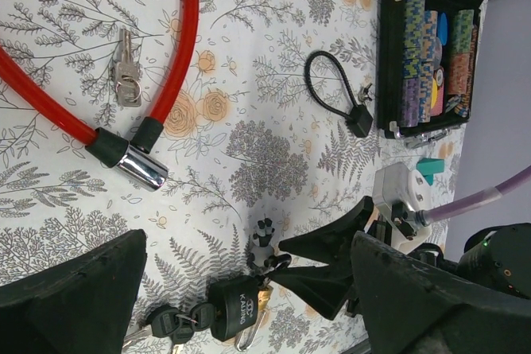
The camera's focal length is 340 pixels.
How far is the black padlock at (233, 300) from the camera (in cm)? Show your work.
Actual size: about 5.8 cm
Endpoints: (233, 278), (233, 336)
Apparent size = 336 - 278 = 58 px
Distance from the camera = focal length * actual size / apparent size = 340 * 5.8 / 58 = 34.0 cm
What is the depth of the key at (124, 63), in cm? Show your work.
Actual size: about 5.6 cm
Endpoints: (121, 29), (129, 105)
Apparent size = sqrt((129 - 121)^2 + (105 - 29)^2) = 76 px
Distance from the camera = focal length * actual size / apparent size = 340 * 5.6 / 76 = 25.1 cm
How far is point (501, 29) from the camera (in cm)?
74.2
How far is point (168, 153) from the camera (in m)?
0.295
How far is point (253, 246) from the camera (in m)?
0.380
